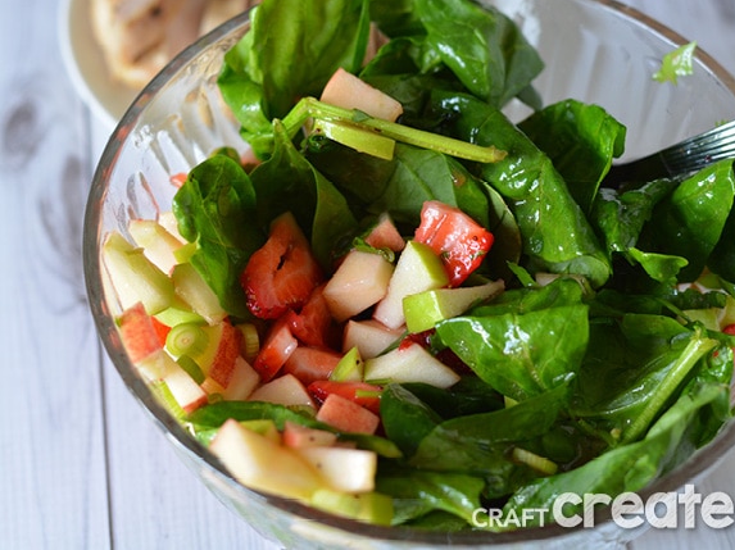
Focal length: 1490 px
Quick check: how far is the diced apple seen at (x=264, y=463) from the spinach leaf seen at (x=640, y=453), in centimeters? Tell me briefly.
I'd say 9.4 centimetres.
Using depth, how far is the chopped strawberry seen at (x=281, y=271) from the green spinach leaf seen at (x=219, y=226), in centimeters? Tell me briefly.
Straight line: 2.2 centimetres.
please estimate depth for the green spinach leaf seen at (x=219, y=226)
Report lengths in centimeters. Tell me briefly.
Roughly 43.3 centimetres.
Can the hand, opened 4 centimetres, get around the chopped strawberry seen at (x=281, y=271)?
Yes.
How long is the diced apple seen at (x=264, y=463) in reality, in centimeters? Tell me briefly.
Around 2.8 centimetres long.
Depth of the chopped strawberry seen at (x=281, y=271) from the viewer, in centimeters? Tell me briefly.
Looks like 43.9 centimetres.
